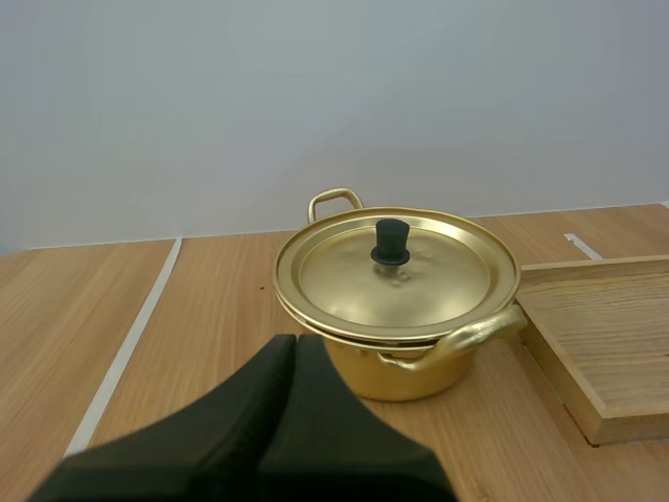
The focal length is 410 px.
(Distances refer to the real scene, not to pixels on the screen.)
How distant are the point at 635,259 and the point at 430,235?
0.665 feet

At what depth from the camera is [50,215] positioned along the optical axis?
0.462 meters

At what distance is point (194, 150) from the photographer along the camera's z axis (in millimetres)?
437

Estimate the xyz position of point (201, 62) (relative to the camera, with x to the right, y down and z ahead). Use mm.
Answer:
(-137, -182, 392)

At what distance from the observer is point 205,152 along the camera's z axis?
1.441 feet

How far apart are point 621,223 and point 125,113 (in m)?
0.568

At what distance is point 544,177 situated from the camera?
48.9 centimetres

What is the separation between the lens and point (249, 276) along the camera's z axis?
0.415m

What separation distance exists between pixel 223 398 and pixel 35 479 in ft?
0.803

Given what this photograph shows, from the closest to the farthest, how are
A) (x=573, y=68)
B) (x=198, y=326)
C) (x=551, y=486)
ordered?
(x=551, y=486) < (x=198, y=326) < (x=573, y=68)

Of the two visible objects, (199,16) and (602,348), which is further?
(199,16)

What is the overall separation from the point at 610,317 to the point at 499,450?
0.163 meters

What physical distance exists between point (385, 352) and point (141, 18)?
36.7 cm

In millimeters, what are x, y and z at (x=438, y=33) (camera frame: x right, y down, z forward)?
(95, -212, 397)

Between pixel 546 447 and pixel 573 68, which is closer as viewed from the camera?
pixel 546 447

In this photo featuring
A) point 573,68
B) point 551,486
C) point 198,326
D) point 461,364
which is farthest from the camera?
point 573,68

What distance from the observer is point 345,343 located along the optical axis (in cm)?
23.1

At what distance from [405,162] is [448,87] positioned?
9.1 cm

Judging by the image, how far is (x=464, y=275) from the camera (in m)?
0.275

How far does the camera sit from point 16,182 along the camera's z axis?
1.436 feet

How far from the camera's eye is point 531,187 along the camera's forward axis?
0.496m

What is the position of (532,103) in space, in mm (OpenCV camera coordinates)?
(208, -160, 440)

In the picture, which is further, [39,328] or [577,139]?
[577,139]
